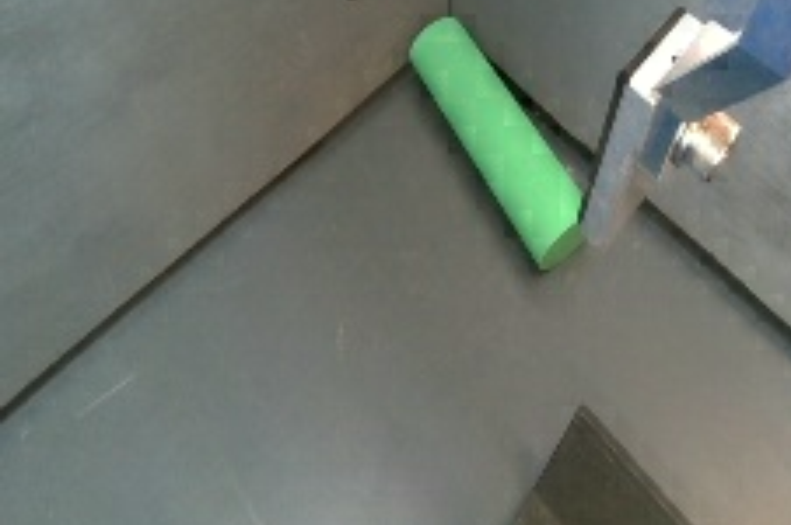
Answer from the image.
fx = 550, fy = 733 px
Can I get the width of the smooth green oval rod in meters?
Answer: About 0.039 m across.
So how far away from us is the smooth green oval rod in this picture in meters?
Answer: The depth is 0.317 m.
